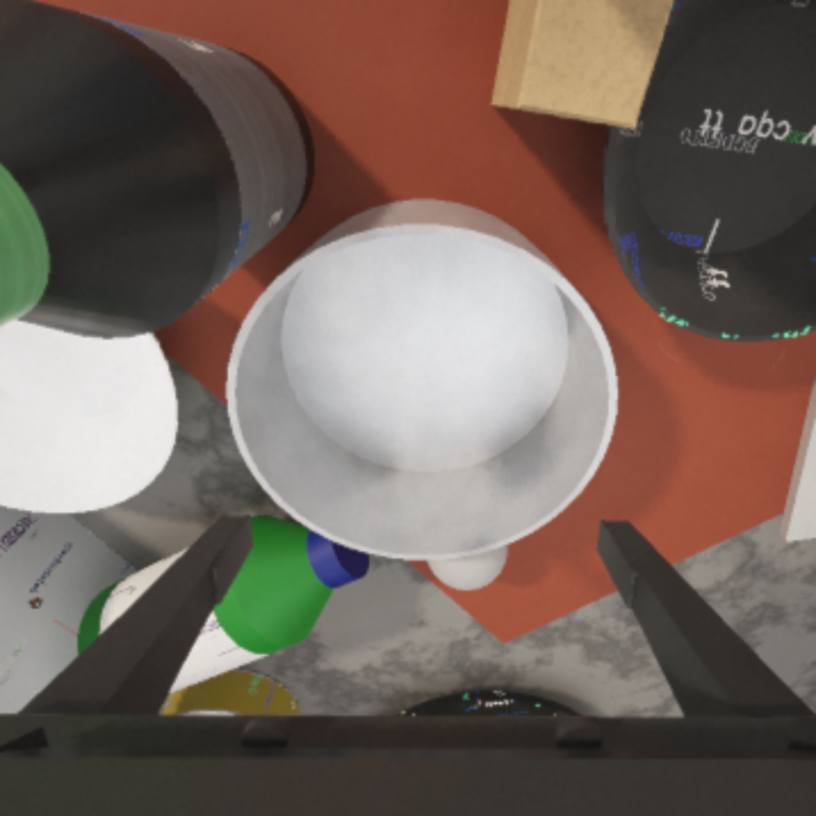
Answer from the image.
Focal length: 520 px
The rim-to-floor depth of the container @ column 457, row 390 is 5.0cm.
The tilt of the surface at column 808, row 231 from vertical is 39°.
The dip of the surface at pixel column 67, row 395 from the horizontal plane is 0°.
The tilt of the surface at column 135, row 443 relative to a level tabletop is 51°.
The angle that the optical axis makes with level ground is 59°.
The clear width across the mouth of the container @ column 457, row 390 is 12.2cm.
